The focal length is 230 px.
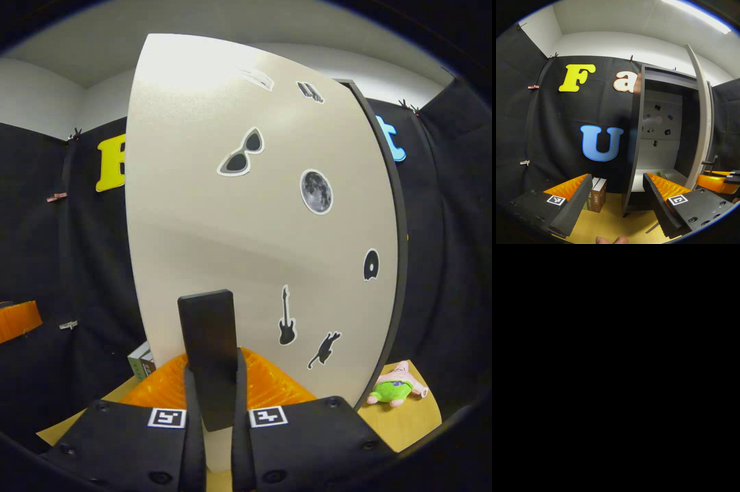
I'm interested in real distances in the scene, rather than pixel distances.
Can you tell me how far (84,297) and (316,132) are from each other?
0.742 metres

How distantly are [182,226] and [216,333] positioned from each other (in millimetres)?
80

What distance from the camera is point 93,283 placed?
555mm

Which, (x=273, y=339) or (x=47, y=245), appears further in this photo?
(x=47, y=245)

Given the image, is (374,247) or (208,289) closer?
(208,289)

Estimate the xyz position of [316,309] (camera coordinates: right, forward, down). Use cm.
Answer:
(5.9, 16.5, 5.7)

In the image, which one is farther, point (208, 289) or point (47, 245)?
point (47, 245)

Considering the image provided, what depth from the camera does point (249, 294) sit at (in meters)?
0.149

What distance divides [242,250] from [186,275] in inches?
1.63

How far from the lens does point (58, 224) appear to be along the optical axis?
50.0 cm

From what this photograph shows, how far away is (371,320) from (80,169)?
85.3cm

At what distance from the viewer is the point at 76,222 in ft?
1.774

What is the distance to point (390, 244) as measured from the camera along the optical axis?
0.185m

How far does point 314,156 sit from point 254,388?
0.621ft

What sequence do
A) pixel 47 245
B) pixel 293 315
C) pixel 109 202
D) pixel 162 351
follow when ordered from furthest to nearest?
pixel 109 202, pixel 47 245, pixel 293 315, pixel 162 351

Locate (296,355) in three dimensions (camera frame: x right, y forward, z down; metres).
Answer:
(0.046, 0.161, 0.103)

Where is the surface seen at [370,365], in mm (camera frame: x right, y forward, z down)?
(151, 187, 152)

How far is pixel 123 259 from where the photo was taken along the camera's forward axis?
0.592 metres

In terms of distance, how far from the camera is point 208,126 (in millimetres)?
142

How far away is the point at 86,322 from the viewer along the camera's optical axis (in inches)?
20.98

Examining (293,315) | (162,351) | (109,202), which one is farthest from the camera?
(109,202)

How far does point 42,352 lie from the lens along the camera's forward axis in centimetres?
30.6

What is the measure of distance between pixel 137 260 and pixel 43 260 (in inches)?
22.55
